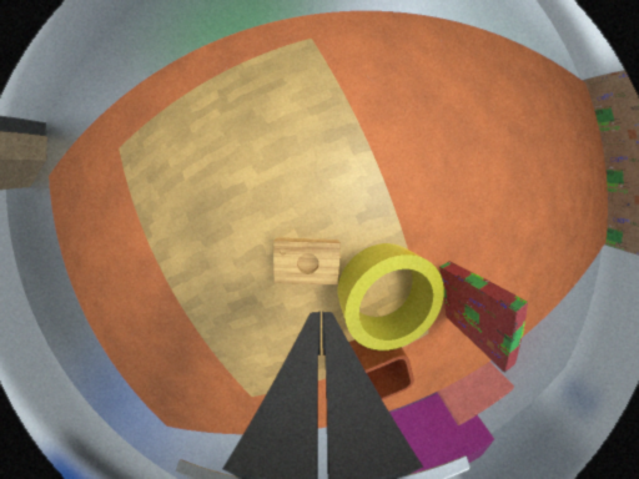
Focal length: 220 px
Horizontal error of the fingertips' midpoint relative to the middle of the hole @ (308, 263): 0.4 inches
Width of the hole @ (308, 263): 0.8 inches
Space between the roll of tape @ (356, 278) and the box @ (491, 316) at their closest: 1.0 inches
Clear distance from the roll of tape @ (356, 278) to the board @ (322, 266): 0.2 inches
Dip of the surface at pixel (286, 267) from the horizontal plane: 0 deg
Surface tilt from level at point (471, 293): 90 deg
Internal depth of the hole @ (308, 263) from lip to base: 0.3 inches
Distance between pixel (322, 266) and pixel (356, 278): 1.4 inches
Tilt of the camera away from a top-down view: 12 deg
